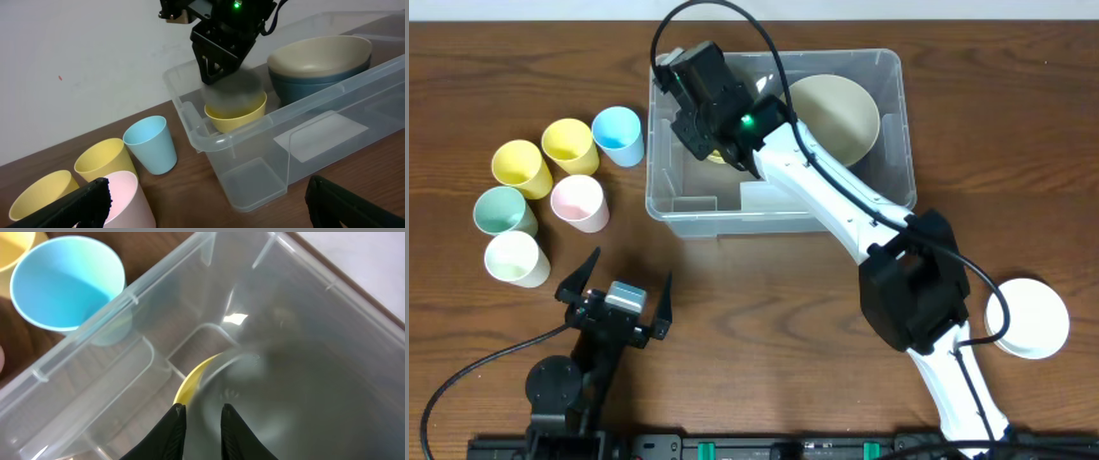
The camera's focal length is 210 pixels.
approach-axis distance from the fingertips to the yellow bowl at (237, 117) (centimetres) = 24.9
the yellow bowl at (237, 117) left-right offset from the gripper axis (centimetres; positive means right) = +5.8
the grey bowl at (237, 88) forward offset from the jaw tips along the tool axis (centimetres) = 26.0
the blue-grey bowl at (317, 82) horizontal side vs hand = right
